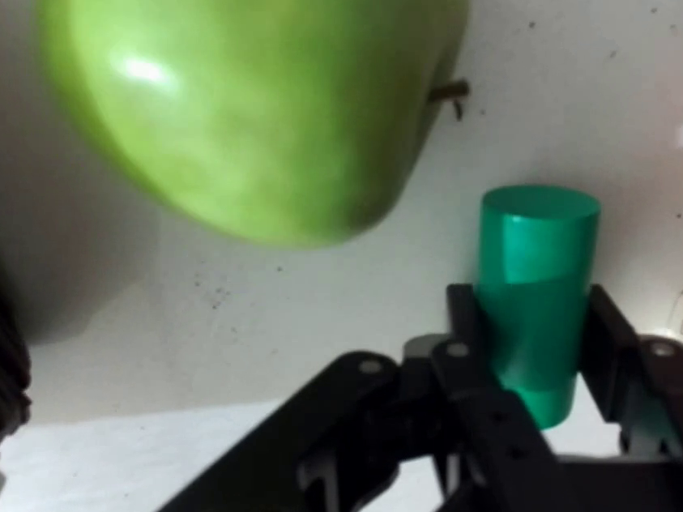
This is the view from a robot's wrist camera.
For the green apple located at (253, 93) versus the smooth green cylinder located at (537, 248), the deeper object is the smooth green cylinder.
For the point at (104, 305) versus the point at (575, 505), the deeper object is the point at (104, 305).
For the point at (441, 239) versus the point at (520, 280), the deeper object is the point at (441, 239).
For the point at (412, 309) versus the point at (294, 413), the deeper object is the point at (412, 309).
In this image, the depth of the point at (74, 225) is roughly 161 mm.
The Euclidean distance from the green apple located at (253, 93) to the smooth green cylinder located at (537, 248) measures 74 mm.
